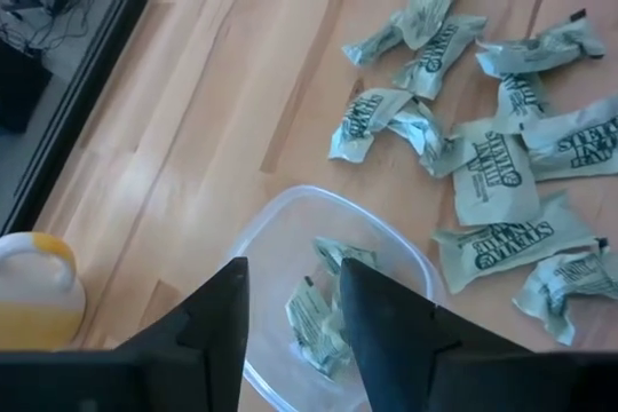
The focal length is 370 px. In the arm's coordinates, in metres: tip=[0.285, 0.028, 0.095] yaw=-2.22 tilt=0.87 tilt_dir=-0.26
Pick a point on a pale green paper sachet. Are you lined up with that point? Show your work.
Pale green paper sachet: at (496, 195)
Where the gripper would land if lowered straight down: (361, 320)
Gap right in the image ≈ 0.070 m
Gap up in the image ≈ 0.048 m
Image right, in the arm's axes = (cos(yaw), sin(yaw)) = (cos(-2.22), sin(-2.22)) = (-0.605, -0.797)
Image up, in the arm's axes = (-sin(yaw), cos(yaw)) = (0.797, -0.605)
Move = gap right × image right + gap up × image up = 0.070 × (-0.605, -0.797) + 0.048 × (0.797, -0.605) = (-0.004, -0.085) m
Target = tip + move = (0.285, 0.028) + (-0.004, -0.085) = (0.281, -0.057) m
Length of the move = √((-0.004)² + (-0.085)²) = 0.085 m
Lined up (within 0.02 m)? 0.085 ≥ 0.02, so no
